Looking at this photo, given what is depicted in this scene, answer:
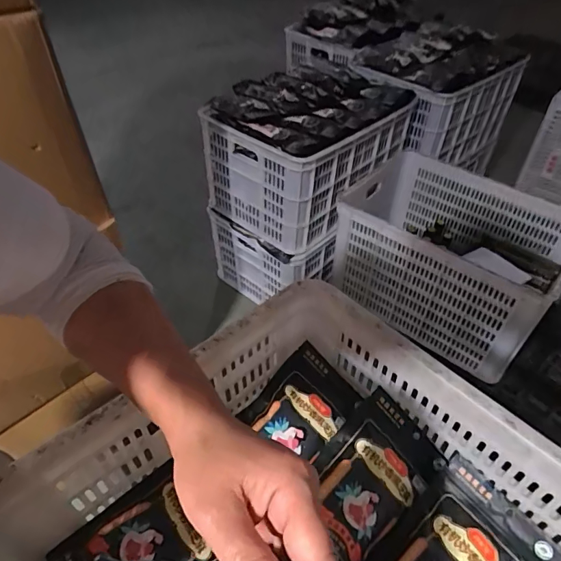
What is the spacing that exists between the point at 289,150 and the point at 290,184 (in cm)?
8.6

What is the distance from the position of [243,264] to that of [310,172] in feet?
1.61

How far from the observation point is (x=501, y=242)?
1.35 m

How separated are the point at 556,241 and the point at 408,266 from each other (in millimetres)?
496

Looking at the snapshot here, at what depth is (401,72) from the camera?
139.4 centimetres

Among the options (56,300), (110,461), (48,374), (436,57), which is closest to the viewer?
(56,300)

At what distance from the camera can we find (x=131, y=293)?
1.046 ft

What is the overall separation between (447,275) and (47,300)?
1.00 m

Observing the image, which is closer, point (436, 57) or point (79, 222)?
point (79, 222)

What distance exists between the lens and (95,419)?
394 millimetres

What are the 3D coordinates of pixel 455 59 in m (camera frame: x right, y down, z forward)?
(0.634, -0.803, 1.552)

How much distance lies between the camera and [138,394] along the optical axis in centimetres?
27.4

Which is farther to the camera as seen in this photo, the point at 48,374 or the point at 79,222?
the point at 48,374

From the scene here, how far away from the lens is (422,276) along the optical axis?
116.4 cm

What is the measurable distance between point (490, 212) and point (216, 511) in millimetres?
1425

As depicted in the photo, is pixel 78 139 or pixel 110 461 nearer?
pixel 110 461

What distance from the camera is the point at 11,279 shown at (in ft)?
0.83

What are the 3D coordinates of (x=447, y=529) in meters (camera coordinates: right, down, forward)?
(0.168, 0.250, 0.430)

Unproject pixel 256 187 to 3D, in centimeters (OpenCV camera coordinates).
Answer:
(-6.8, -26.3, 120.5)

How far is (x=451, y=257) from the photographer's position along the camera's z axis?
1066mm

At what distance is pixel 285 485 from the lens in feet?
0.69

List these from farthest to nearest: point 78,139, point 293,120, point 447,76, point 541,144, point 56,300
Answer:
point 541,144 → point 447,76 → point 293,120 → point 78,139 → point 56,300

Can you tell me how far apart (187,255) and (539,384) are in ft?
4.39
